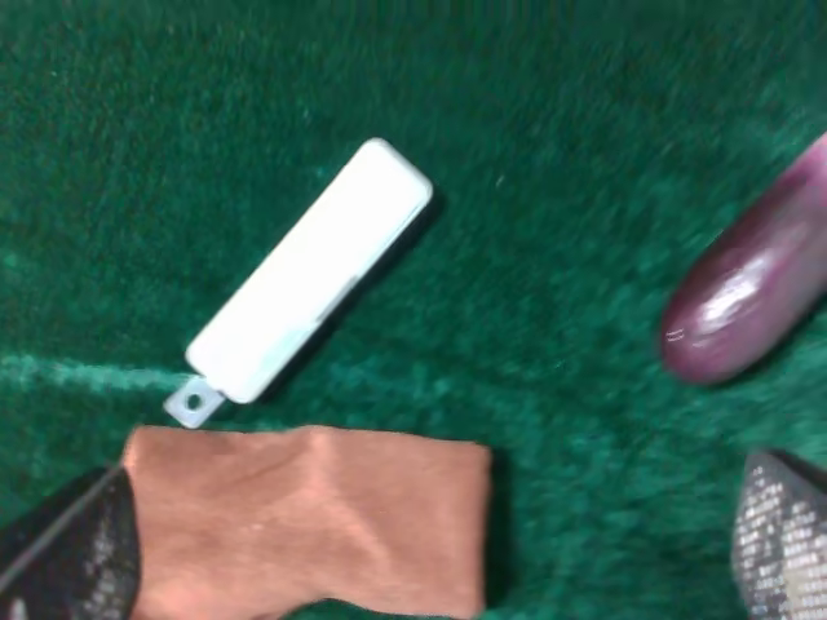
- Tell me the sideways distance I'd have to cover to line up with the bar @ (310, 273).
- left: 1.8 inches
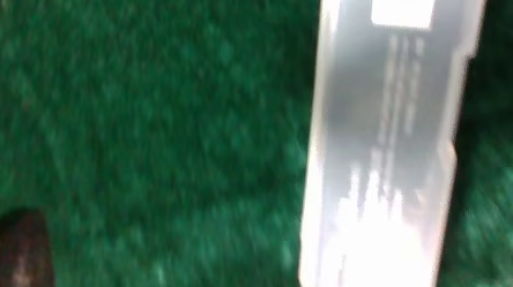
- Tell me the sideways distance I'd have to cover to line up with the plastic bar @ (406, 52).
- right: 0.9 inches
